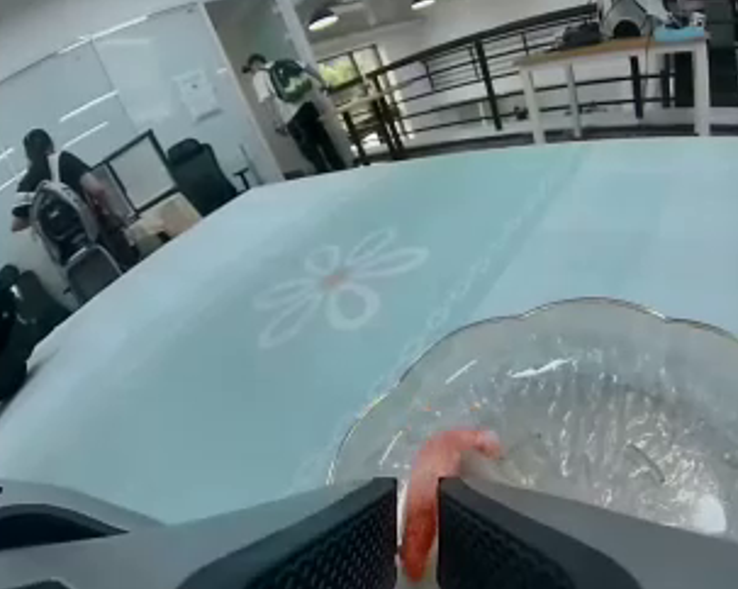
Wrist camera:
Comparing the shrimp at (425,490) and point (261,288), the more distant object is point (261,288).
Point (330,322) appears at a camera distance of 26.3 centimeters.
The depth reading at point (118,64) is 264.7 centimeters.
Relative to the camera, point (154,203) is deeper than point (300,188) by 164.9 centimeters.
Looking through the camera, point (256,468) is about 18.0 centimeters away.
